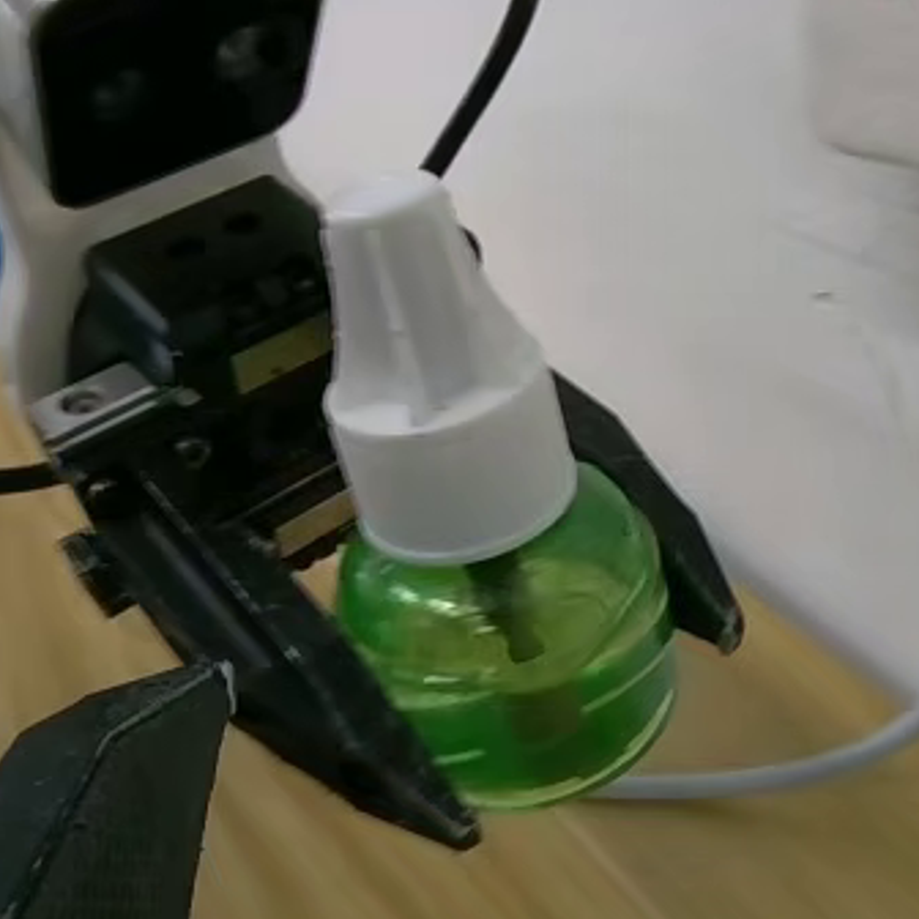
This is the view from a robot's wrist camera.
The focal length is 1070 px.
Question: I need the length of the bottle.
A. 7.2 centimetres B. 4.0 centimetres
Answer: A

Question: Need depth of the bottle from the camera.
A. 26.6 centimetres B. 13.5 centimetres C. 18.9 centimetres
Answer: B

